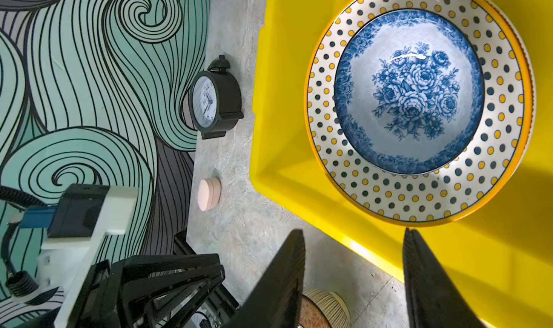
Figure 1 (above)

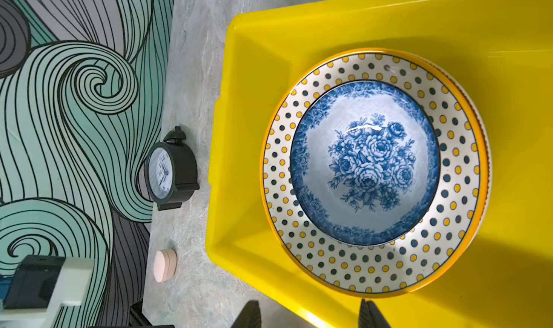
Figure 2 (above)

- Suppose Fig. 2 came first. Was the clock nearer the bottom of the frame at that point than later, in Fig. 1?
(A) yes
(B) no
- A
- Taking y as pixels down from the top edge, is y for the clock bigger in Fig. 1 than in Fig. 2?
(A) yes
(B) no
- B
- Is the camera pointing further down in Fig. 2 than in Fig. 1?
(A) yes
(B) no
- B
